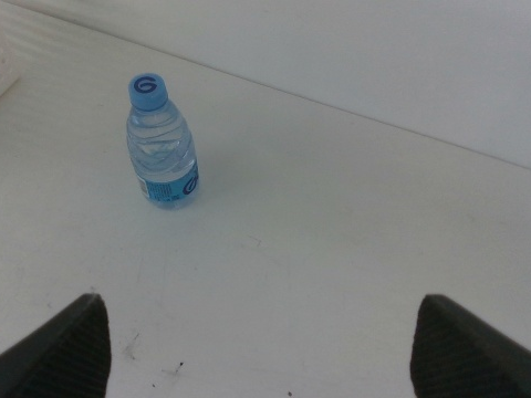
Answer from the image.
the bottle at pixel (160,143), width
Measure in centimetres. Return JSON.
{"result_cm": 6.2}
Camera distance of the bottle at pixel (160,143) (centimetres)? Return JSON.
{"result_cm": 46.4}
